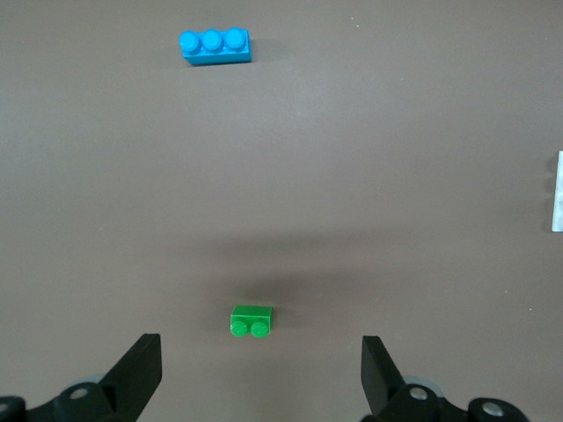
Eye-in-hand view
Q1. How far is the green brick from where the picture was taken? Tell me briefly.
A1. Along the camera's viewing axis, the green brick is 53.7 centimetres out.

Q2. In image terms, is the green brick left of the end effector? (Y/N)
A2. Y

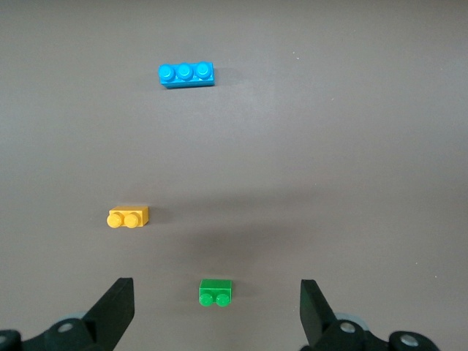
Q3. How far is the blue three-stud brick at [186, 72] from where the picture was taken? Tell me briefly.
A3. Along the camera's viewing axis, the blue three-stud brick at [186, 72] is 48.7 centimetres out.

Q4. In image terms, is the blue three-stud brick at [186, 72] left of the end effector? (Y/N)
A4. Y

